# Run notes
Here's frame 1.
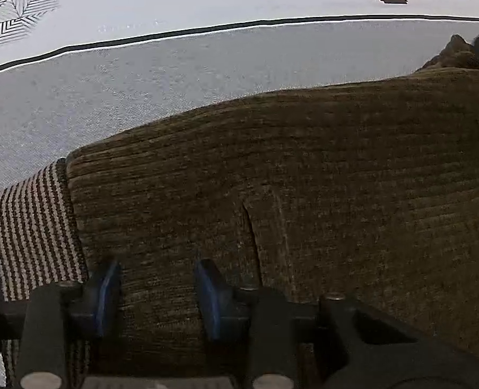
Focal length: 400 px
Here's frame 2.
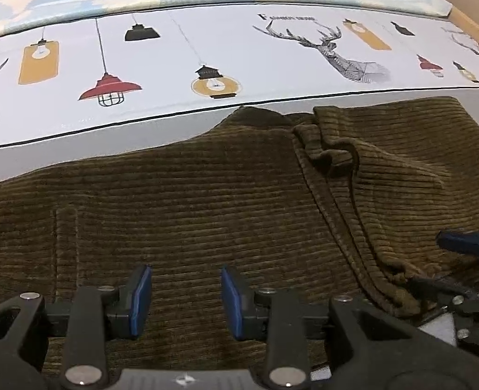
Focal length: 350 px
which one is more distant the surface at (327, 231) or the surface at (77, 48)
The surface at (77, 48).

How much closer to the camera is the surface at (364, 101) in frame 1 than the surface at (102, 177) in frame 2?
7.6 centimetres.

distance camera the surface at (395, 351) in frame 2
6.8 centimetres.

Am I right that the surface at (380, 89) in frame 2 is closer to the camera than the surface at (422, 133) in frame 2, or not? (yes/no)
No.

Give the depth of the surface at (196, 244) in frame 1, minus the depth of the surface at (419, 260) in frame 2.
-14.8 centimetres.

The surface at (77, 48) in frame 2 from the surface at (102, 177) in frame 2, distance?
30.9 centimetres.

